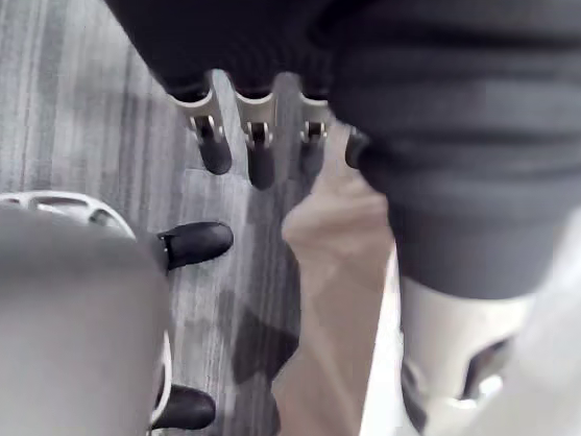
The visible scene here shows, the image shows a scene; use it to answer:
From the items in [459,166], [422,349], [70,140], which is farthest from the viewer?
[70,140]

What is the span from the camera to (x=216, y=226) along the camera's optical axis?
1.844ft

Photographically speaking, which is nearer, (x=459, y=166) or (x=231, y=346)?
(x=459, y=166)

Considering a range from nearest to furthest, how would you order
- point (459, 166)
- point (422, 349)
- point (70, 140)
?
point (459, 166)
point (422, 349)
point (70, 140)

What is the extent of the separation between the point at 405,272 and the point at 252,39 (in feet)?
0.20

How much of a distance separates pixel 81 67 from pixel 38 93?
0.08 meters

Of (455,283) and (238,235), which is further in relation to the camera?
(238,235)

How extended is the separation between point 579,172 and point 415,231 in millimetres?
26

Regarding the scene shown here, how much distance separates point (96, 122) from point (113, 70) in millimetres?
96

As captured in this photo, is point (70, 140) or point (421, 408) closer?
point (421, 408)

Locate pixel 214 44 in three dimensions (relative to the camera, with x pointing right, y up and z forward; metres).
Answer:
(-0.018, 0.040, 0.074)

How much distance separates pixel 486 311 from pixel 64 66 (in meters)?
0.69

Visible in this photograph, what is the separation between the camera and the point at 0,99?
0.52 metres

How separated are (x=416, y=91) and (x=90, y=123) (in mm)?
636

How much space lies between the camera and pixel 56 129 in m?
0.54

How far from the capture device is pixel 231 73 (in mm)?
90

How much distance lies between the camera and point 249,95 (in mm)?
116

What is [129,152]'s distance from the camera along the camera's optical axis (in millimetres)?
573

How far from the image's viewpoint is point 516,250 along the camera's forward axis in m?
0.06

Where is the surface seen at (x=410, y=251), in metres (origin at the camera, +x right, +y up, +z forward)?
(0.025, -0.007, 0.064)

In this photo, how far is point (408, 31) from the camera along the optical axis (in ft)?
0.16

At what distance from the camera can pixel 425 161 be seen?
5.4cm

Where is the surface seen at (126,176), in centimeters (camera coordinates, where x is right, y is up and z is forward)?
(-29.6, 7.5, 57.6)
